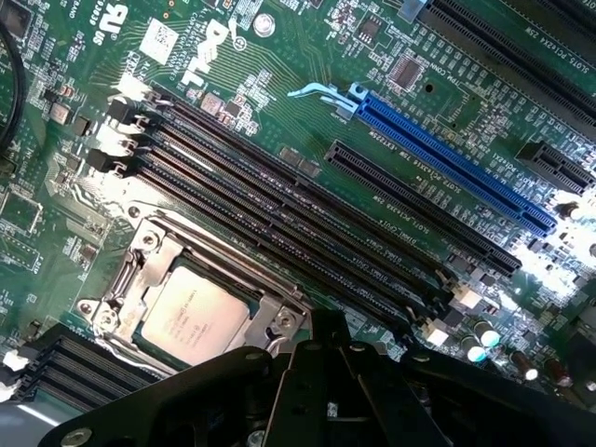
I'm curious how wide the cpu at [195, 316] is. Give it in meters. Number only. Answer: 0.037
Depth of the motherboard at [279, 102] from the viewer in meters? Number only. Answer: 0.144
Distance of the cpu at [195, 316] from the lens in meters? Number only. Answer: 0.163
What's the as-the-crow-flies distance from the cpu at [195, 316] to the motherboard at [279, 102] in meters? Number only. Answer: 0.098
